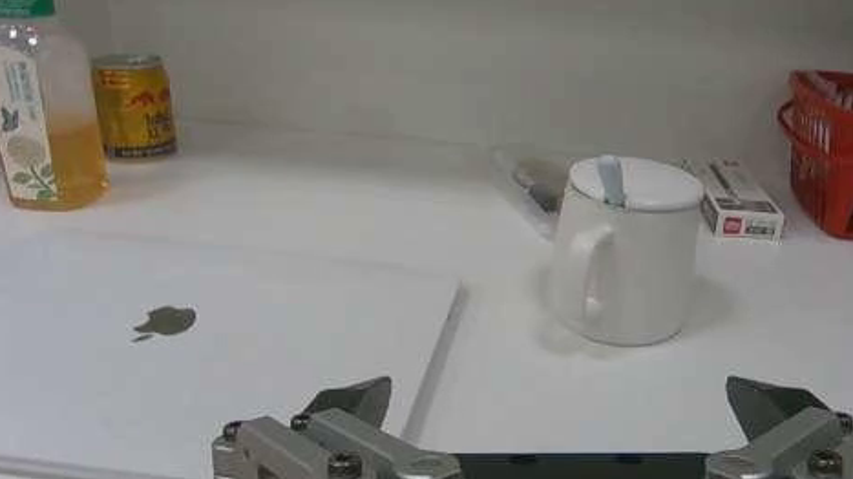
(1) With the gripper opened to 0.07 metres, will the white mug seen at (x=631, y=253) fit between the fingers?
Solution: Nope.
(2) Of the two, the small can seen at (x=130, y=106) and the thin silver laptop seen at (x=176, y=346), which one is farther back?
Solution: The small can.
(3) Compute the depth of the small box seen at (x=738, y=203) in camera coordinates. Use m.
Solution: ~0.625 metres.
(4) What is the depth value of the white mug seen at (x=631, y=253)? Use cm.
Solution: ~42.3 centimetres.
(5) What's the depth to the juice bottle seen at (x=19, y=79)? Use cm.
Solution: ~51.7 centimetres.
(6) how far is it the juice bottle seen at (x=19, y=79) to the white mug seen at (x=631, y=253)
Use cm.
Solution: ~45.6 centimetres.
